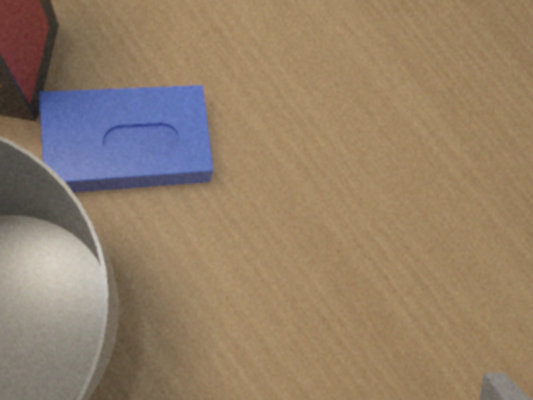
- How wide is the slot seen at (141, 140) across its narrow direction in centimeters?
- 2 centimeters.
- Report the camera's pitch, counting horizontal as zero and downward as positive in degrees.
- 71 deg.
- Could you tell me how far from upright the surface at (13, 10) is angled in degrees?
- 0 deg.
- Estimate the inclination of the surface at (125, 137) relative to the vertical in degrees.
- 90 deg.
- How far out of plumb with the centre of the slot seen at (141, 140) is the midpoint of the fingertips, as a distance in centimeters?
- 12 centimeters.
